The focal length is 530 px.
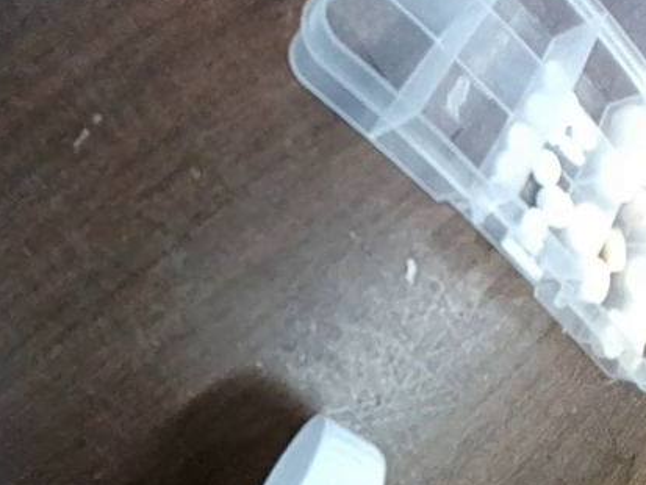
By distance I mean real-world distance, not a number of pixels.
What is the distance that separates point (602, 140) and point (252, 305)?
10.0 centimetres

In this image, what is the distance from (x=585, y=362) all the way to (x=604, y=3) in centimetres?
10.7

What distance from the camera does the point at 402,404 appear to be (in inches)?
4.19

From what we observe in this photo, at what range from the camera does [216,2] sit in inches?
3.81

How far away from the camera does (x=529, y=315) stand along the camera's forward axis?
0.119m

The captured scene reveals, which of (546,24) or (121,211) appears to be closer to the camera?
(121,211)

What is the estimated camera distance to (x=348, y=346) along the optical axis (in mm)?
103

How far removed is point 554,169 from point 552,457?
7.3 cm

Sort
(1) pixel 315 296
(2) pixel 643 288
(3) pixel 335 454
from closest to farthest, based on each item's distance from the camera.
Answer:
(3) pixel 335 454
(1) pixel 315 296
(2) pixel 643 288

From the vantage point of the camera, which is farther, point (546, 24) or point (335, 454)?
point (546, 24)

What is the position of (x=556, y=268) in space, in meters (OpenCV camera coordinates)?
(0.050, 0.005, 0.105)

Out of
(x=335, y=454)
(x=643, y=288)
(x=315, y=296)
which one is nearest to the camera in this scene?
(x=335, y=454)

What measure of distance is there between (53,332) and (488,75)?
106 millimetres

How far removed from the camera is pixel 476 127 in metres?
0.112

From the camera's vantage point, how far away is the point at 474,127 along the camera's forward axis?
112mm

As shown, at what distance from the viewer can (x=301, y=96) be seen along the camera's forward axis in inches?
4.01

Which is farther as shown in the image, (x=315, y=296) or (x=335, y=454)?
(x=315, y=296)

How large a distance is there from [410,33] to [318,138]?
32 millimetres

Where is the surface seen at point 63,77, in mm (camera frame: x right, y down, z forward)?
(-47, -31, 86)

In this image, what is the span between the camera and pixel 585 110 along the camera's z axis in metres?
0.127

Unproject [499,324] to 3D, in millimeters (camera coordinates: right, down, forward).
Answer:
(41, 18, 116)

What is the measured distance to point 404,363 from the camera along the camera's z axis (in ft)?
0.350

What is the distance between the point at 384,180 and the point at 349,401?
0.148 feet
